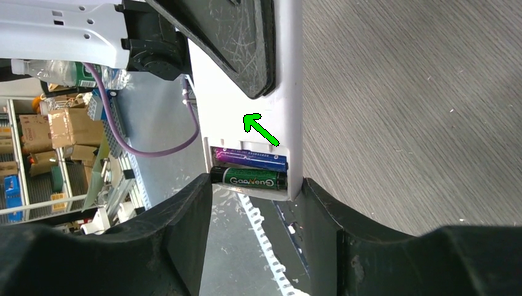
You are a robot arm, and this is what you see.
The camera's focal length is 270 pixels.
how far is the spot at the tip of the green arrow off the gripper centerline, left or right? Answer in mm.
4 mm to the left
